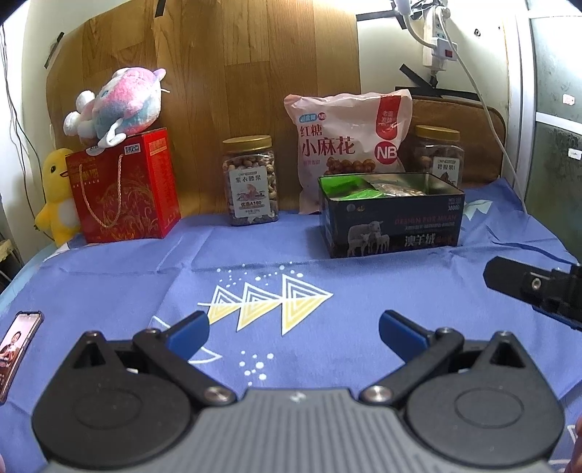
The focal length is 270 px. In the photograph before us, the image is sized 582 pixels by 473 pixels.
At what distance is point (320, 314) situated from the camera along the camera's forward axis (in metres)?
0.272

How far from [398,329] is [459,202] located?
1.006 feet

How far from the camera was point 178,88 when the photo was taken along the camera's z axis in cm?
44.0

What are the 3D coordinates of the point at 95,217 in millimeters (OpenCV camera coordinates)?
(-390, -61, 414)

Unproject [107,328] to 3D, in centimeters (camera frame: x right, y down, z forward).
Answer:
(-22.1, 9.2, 24.9)

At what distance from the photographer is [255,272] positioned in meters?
0.338

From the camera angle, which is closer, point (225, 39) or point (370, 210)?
point (370, 210)

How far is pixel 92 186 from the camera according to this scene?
39.9cm

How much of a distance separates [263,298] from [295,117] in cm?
34.2

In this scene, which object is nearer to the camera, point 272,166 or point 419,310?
point 419,310

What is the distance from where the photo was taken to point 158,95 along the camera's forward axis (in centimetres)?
39.4

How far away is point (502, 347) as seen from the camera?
71 mm

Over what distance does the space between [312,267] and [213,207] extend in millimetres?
316

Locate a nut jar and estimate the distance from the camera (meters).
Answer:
(438, 152), 0.427 meters

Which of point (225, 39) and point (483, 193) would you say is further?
point (483, 193)

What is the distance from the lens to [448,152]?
42.3 centimetres

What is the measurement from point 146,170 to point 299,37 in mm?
377

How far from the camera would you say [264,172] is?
0.452 meters
